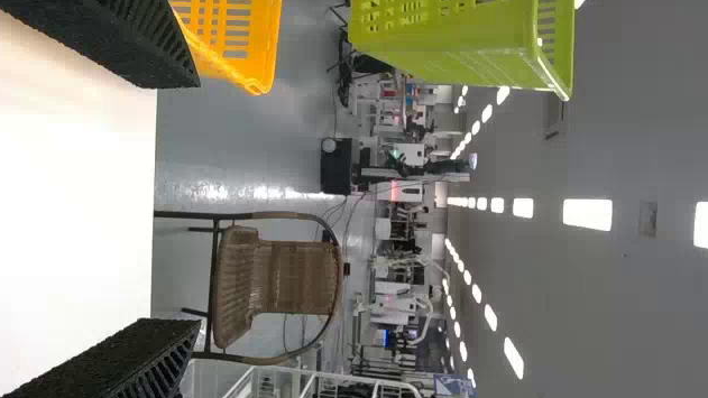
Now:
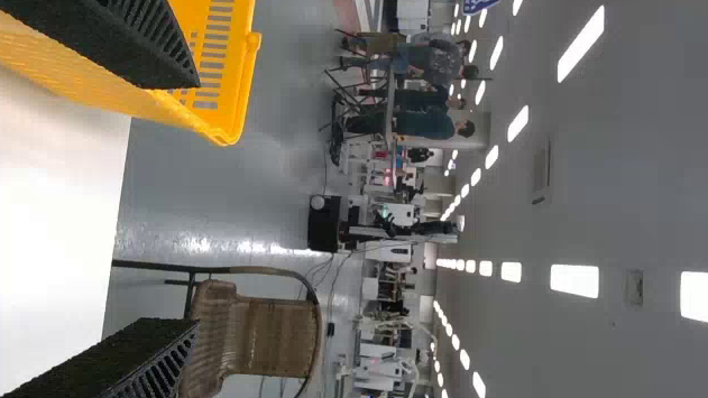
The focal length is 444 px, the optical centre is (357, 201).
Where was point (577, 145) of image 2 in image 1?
[593, 76]
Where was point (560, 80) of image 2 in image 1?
[577, 7]
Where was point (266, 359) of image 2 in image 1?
[290, 298]
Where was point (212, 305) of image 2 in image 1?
[237, 250]
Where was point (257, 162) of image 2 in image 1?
[267, 107]
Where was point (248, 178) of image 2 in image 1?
[260, 124]
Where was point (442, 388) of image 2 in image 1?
[455, 321]
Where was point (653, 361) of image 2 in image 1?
[663, 289]
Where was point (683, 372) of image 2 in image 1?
[693, 299]
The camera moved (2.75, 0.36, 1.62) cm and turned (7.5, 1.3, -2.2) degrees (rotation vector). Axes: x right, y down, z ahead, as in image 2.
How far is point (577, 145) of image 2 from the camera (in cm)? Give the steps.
In image 1: (593, 76)
Lens distortion: small
Without the rotation = (593, 76) rotated by (-7.5, -1.3, 2.2) degrees = (578, 146)
Disparity in x = 578 - 577 = 1 px, too small to triangulate
Estimated depth ~ 446.4 cm
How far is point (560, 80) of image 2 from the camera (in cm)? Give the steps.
In image 1: (577, 7)
Lens distortion: small
Without the rotation = (577, 7) rotated by (-7.5, -1.3, 2.2) degrees = (561, 82)
Disparity in y = 82 - 80 = 2 px, too small to triangulate
Estimated depth ~ 507.0 cm
